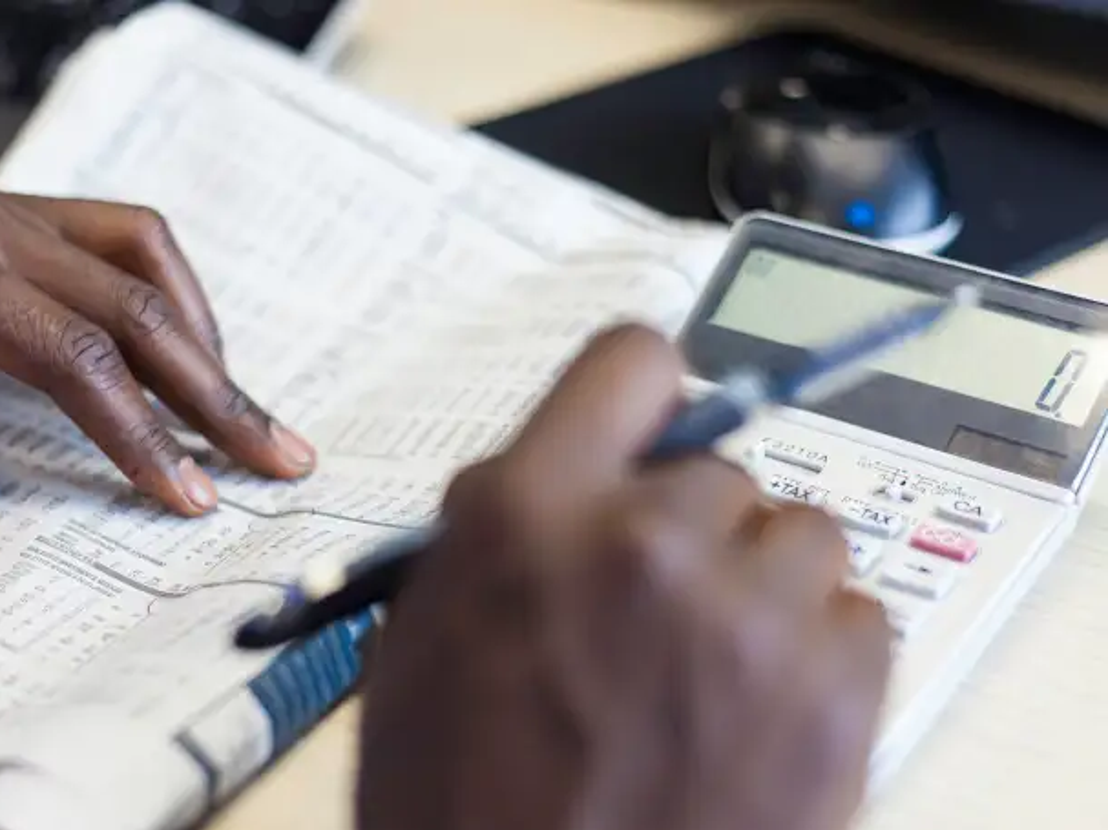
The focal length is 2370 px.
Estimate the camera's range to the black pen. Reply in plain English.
I'd estimate 17.1 inches.
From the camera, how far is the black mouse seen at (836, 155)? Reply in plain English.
About 24.9 inches from the camera.
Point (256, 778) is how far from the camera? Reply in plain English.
I'd say 18.0 inches.
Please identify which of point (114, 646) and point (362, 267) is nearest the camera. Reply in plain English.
Point (114, 646) is closer to the camera.
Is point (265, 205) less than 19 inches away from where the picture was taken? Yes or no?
No
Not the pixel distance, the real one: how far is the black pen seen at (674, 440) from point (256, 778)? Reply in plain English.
About 4.1 inches apart.
